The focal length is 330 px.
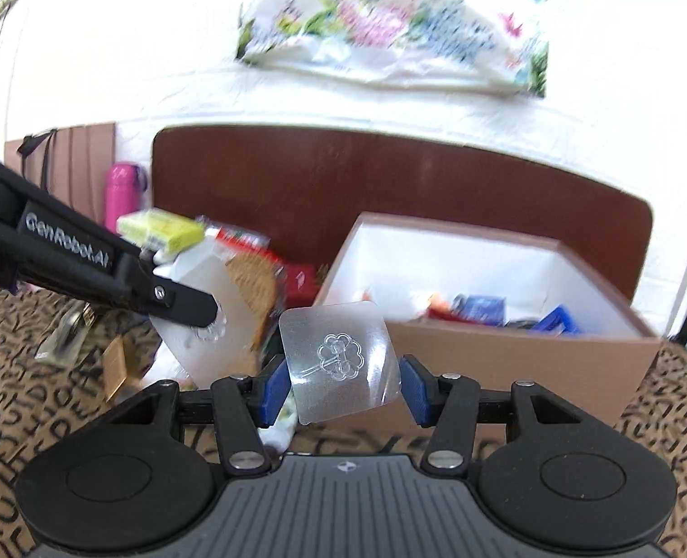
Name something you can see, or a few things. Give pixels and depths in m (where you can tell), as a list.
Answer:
- clear square sticker (342,363)
- dark brown board (383,178): 0.455 m
- open brown box (518,363): 0.215 m
- pink bottle (120,191): 0.487 m

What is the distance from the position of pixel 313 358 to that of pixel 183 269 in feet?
0.98

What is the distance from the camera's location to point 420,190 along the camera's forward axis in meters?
0.45

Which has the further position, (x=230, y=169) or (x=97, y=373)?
(x=230, y=169)

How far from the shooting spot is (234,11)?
40.5cm

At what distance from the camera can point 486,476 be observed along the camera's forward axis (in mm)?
49

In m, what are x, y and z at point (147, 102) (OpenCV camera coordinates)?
(-0.356, -0.320, 0.477)

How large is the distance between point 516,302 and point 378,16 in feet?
1.53

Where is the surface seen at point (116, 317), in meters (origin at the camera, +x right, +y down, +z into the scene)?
(-0.303, 0.051, 0.375)

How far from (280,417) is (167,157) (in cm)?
47.2

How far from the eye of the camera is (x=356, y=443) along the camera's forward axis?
258 millimetres

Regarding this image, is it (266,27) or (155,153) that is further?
(155,153)

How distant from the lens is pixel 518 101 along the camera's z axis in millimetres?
411

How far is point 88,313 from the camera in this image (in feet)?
1.10

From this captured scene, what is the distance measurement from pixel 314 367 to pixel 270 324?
218 millimetres

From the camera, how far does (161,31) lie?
1.383 feet

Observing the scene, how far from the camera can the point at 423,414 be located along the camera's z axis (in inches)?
3.63

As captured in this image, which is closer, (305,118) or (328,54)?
(328,54)
